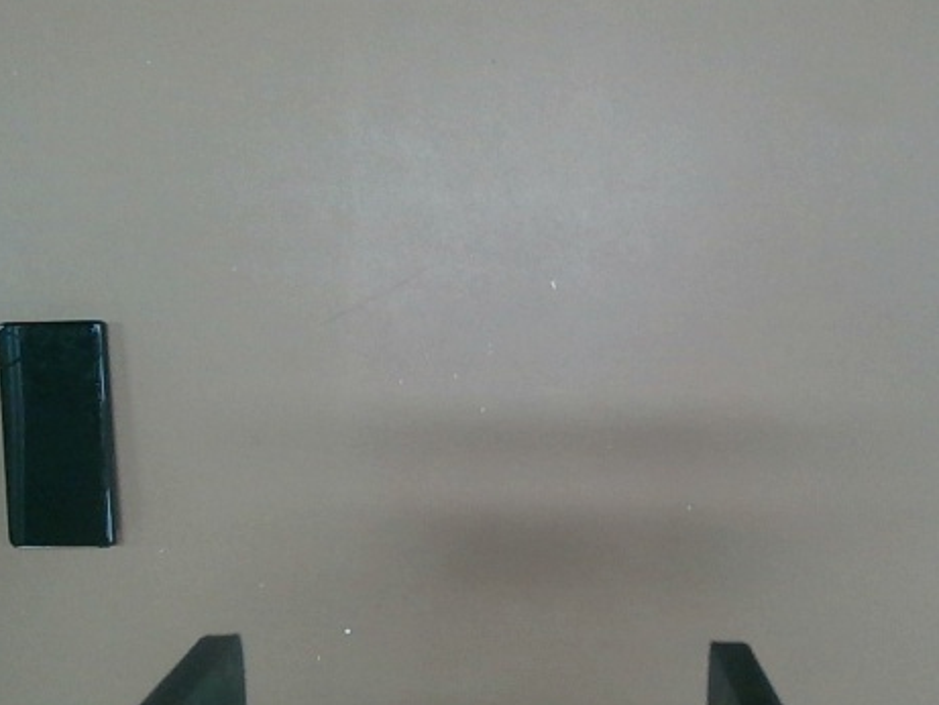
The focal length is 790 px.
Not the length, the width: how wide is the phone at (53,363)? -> That'd be about 7.5 centimetres.
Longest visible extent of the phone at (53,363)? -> close to 15.5 centimetres
